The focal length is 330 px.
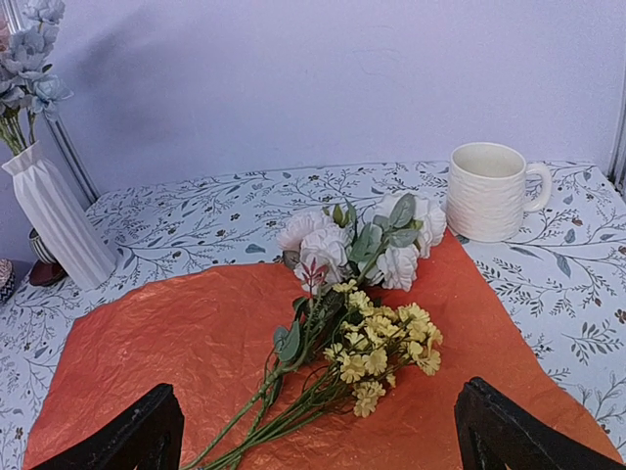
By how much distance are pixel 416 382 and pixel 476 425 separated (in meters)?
0.180

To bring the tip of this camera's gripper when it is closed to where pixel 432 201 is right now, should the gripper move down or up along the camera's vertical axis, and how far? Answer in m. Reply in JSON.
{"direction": "up", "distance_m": 0.084}

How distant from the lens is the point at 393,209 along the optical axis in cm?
32.1

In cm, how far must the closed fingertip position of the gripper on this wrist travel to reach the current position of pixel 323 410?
16.6

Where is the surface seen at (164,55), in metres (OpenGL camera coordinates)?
(-0.269, 0.319, -0.498)

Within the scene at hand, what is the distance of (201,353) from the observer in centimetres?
29.9

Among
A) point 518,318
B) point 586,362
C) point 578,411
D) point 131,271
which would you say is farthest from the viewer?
point 131,271

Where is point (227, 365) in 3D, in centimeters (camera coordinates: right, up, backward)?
(-8.4, -12.7, -29.5)

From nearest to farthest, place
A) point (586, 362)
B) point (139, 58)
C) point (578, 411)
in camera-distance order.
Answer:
point (578, 411), point (586, 362), point (139, 58)

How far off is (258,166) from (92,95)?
1.405 ft

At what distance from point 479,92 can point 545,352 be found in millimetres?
370

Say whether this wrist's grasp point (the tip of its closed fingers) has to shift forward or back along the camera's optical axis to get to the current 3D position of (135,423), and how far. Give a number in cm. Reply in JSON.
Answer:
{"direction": "back", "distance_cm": 2.5}

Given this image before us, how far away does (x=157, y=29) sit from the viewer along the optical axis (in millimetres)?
466

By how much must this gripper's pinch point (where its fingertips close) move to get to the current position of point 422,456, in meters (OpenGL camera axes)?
(0.076, -0.108, -0.100)

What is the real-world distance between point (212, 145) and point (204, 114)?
66 millimetres

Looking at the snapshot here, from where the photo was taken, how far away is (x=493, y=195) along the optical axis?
0.310 meters

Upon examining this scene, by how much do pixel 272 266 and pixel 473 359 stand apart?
242mm

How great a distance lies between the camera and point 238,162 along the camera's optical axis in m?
0.618

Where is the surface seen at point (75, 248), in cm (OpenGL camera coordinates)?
(-35.2, -2.2, -40.4)

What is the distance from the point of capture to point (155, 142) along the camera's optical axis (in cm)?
63.0

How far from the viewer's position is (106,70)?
53.5 cm

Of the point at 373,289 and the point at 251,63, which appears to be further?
the point at 251,63

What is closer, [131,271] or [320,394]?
[320,394]

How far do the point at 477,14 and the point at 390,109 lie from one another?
0.659ft

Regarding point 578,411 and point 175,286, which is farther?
point 175,286

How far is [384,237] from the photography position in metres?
0.307

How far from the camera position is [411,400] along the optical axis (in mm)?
233
